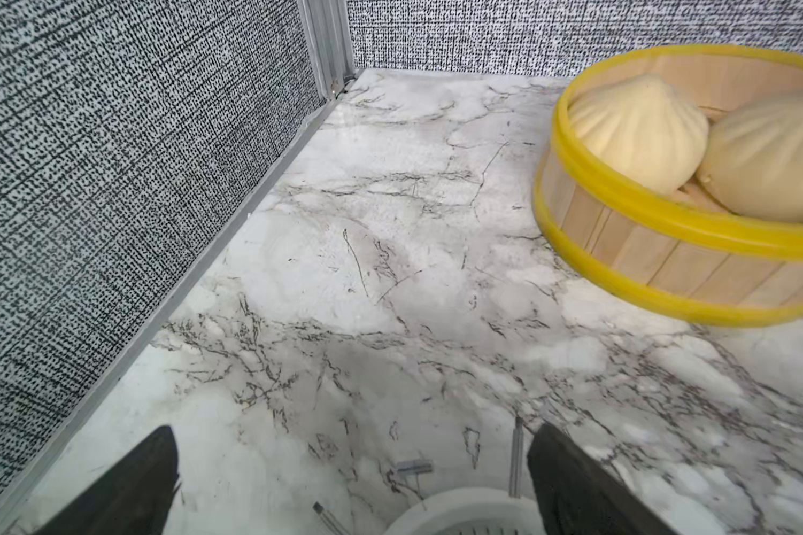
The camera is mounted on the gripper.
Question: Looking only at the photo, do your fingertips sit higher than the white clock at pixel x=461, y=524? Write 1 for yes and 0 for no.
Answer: 1.

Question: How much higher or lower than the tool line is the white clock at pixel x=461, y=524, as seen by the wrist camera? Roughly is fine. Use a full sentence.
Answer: Relative to where the jaws point in the wrist view, the white clock at pixel x=461, y=524 is 4 cm down.

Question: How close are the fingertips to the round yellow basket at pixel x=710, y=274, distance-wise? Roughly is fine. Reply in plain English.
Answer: Distance from the fingertips to the round yellow basket at pixel x=710, y=274: 19 cm.

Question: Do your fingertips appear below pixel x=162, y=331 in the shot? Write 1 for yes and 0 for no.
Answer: 1.

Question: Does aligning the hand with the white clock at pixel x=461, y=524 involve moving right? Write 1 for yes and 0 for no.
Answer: 1

